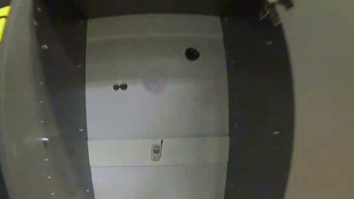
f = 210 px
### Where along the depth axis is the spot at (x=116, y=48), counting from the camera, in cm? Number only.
48.6

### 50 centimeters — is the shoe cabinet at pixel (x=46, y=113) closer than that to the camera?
yes

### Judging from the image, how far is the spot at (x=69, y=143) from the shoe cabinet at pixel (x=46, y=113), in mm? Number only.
104

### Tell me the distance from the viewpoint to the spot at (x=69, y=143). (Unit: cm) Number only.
34.0

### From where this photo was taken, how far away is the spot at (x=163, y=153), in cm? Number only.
47.1

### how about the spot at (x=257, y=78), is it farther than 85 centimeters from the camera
no

